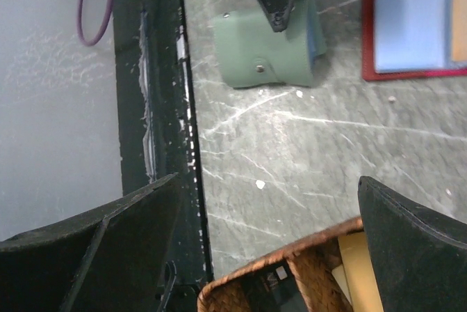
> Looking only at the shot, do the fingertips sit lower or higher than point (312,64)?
lower
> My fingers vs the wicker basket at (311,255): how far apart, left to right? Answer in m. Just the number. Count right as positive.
0.03
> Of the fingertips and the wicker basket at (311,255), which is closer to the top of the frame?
the fingertips
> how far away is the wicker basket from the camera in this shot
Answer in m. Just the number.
0.27
